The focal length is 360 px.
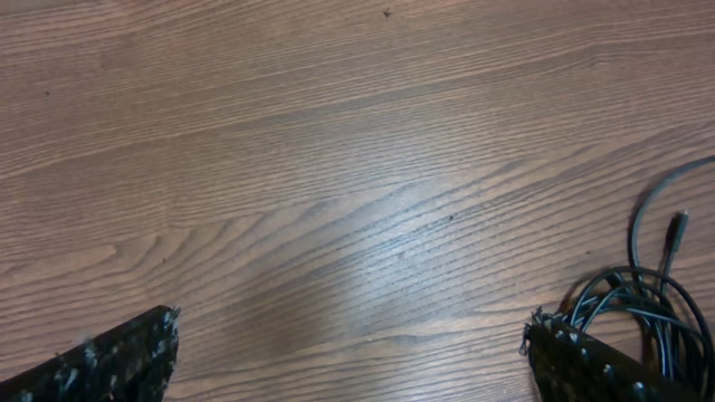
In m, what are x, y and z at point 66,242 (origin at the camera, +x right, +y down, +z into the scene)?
(-0.254, 0.036, 0.312)

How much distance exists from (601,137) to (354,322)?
28.9cm

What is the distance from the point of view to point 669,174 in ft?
1.11

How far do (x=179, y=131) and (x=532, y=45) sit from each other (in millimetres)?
357

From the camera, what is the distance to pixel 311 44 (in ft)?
1.18

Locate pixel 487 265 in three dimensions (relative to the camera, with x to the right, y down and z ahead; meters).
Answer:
(0.112, 0.055, 0.315)

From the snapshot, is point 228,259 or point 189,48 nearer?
point 228,259

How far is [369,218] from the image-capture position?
0.32 metres

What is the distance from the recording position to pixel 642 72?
1.184 feet

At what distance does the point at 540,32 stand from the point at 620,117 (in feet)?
0.38

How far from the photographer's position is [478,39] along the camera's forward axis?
0.36 metres

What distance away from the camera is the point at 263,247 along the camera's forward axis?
1.033 feet

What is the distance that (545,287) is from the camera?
31.2 cm

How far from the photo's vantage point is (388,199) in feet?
1.07

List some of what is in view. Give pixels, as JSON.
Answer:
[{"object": "cables", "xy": [648, 313]}]

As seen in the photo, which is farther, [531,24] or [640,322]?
[531,24]

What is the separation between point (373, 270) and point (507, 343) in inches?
4.99

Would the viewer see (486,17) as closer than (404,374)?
No
